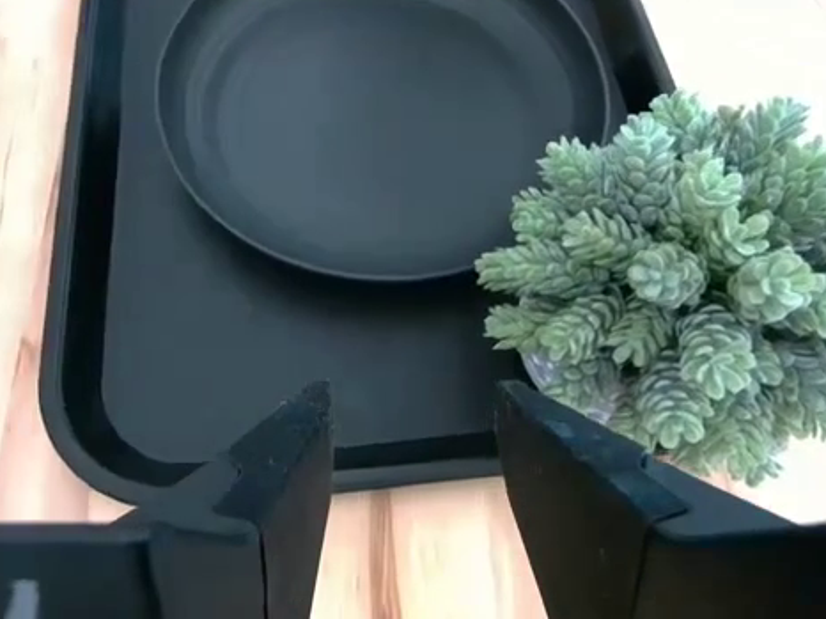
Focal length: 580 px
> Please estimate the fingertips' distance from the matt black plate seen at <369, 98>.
28.2cm
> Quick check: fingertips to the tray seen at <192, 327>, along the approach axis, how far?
17.6cm
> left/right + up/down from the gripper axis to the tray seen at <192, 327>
10.1cm to the left, 5.9cm down
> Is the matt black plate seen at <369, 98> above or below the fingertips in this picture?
above
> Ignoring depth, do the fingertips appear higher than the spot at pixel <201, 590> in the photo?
yes
